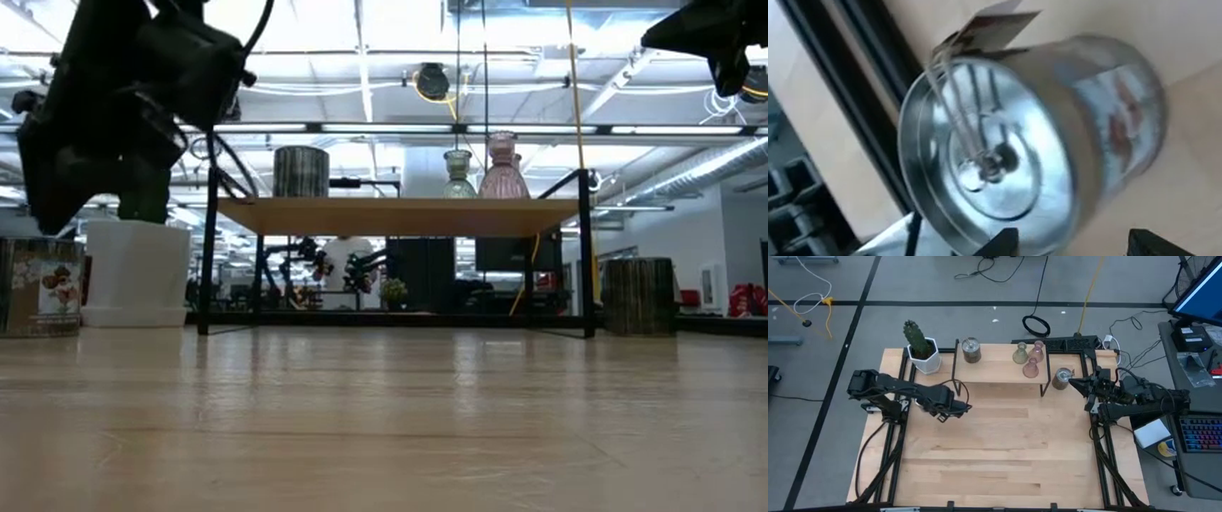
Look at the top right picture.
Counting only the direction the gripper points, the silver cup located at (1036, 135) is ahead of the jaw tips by 1.0 in.
